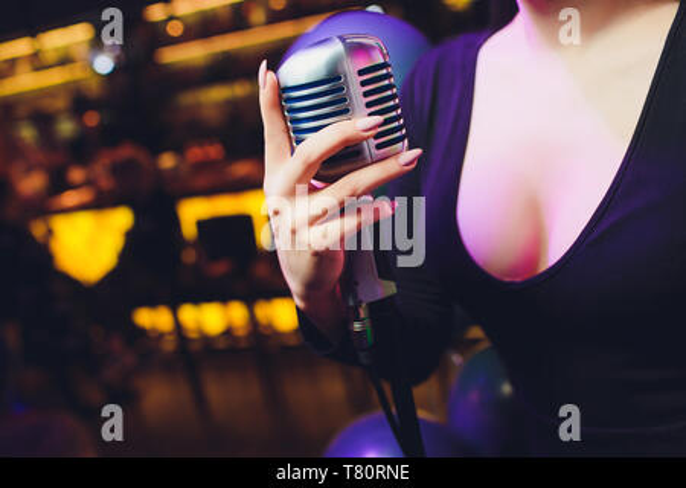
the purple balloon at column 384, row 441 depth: 149 centimetres.
